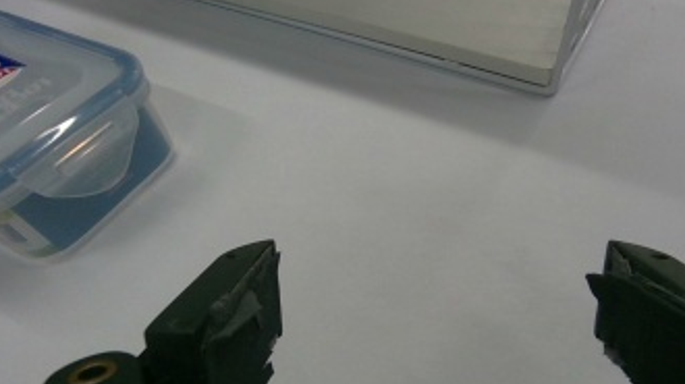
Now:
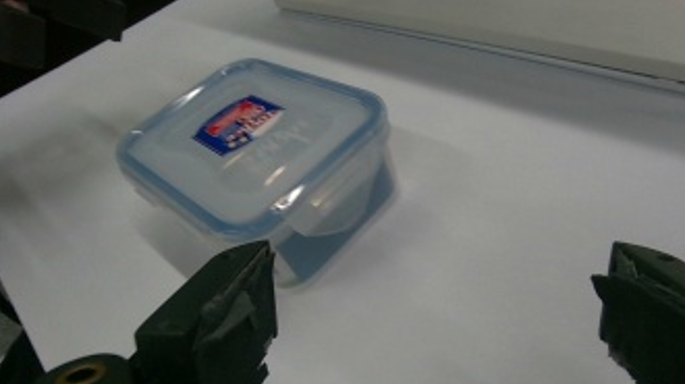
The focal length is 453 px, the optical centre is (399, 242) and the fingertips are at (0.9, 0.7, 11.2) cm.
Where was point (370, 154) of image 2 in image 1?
[122, 113]
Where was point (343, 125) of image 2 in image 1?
[91, 83]
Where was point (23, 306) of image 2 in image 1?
out of view
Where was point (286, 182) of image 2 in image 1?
[19, 141]
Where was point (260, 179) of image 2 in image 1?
out of view
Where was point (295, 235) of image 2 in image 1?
[34, 196]
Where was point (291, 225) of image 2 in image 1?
[27, 185]
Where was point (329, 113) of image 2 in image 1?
[76, 70]
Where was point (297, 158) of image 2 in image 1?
[35, 117]
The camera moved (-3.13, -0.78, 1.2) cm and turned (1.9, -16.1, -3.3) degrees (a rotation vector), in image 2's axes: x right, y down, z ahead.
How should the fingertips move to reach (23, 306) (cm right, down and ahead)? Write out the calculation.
In image 1: out of view, so can't triangulate
Depth by eye ≈ 24.1 cm
Right of the camera ≈ -20.2 cm
Down from the camera ≈ 3.4 cm
From the fingertips = (right, down, depth) − fingertips = (-20.2, 3.4, 24.1) − (0.9, 0.7, 11.2) = (-21.1, 2.7, 12.9) cm
If I closed now, would that point be between the fingertips? no
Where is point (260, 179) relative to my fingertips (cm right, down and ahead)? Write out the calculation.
In image 1: out of view, so can't triangulate
Depth by eye ≈ 17.8 cm
Right of the camera = (x − centre x) × depth ÷ focal length = (260 − 399) × 17.8 ÷ 453 = -5.5 cm
Down from the camera = (y − centre y) × depth ÷ focal length = (179 − 242) × 17.8 ÷ 453 = -2.5 cm
From the fingertips = (right, down, depth) − fingertips = (-5.5, -2.5, 17.8) − (0.9, 0.7, 11.2) = (-6.4, -3.2, 6.6) cm
If I closed now, would that point be between the fingertips? no
